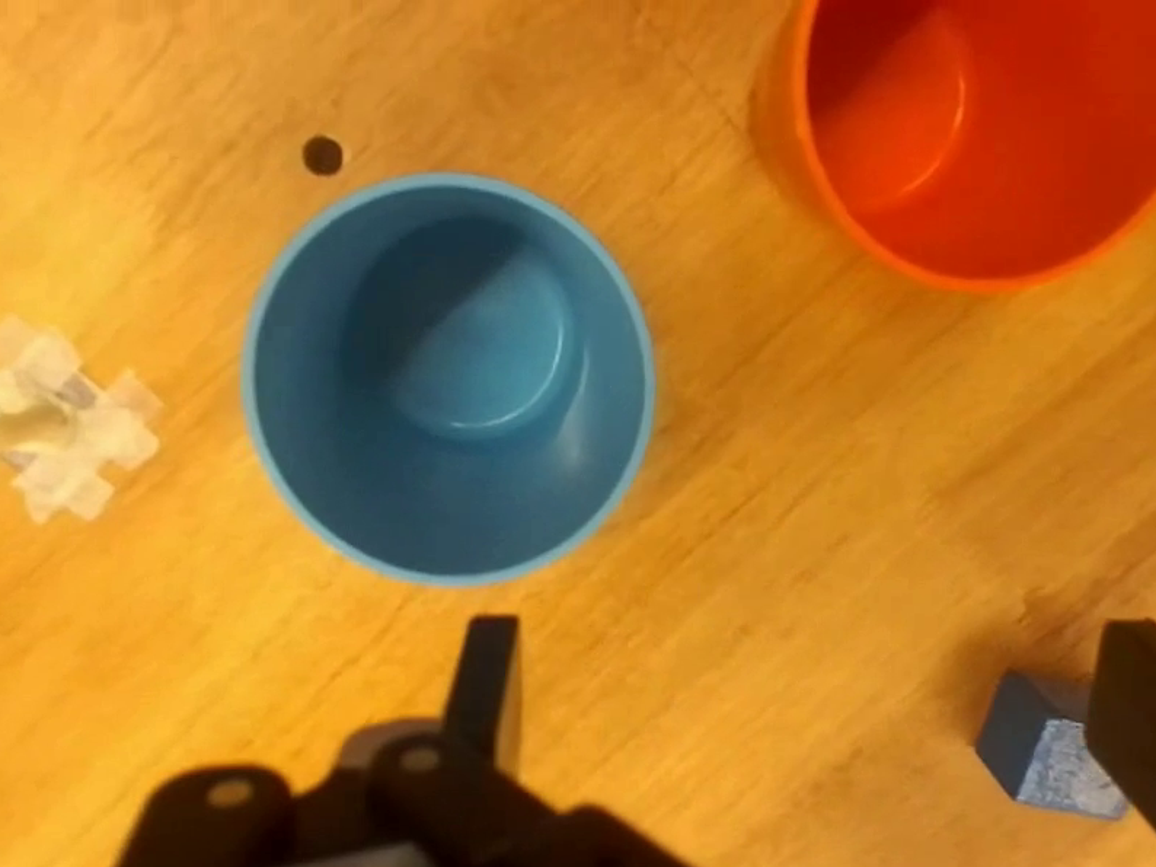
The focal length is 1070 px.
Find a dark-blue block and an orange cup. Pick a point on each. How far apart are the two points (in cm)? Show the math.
Dark-blue block: pixel (1028, 745), depth ≈ 30.7 cm
Orange cup: pixel (977, 126), depth ≈ 26.9 cm
Difference across the image ≈ 16.6 cm
Depth difference = 30.7 - 26.9 = 3.8 cm
Total distance = √(difference across the image² + depth difference²) = √(16.6² + 3.8²) = 17.0 cm
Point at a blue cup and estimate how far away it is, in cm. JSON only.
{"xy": [446, 351], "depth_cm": 28.4}
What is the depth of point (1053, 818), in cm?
34.6
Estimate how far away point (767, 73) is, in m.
0.249
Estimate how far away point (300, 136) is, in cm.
26.8
